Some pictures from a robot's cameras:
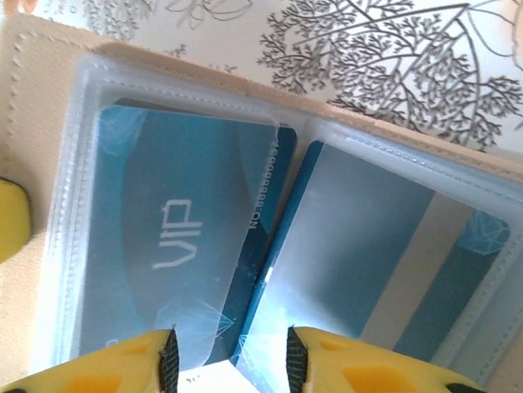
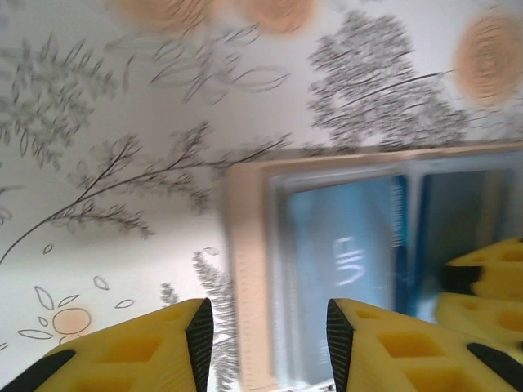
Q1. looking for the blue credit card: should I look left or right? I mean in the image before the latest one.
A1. left

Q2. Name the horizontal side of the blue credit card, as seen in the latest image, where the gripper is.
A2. left

